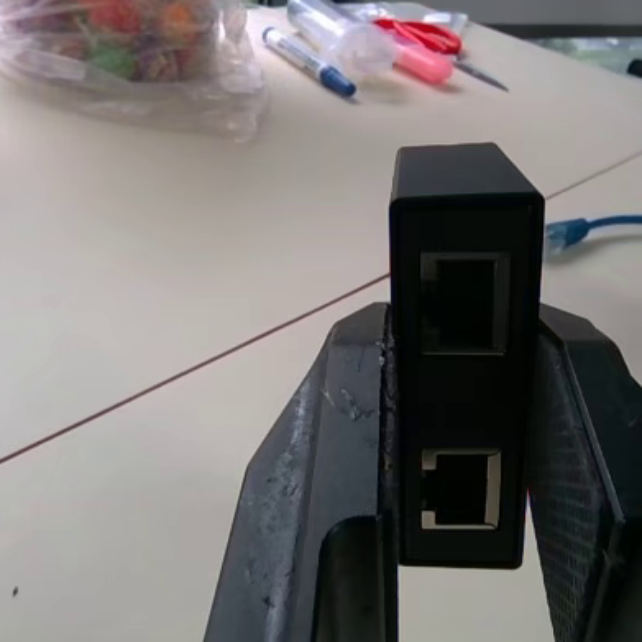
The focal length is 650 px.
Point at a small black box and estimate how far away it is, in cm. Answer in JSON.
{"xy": [467, 214], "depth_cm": 8.0}
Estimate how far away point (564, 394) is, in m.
0.071
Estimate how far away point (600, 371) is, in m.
0.073
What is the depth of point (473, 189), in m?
0.081
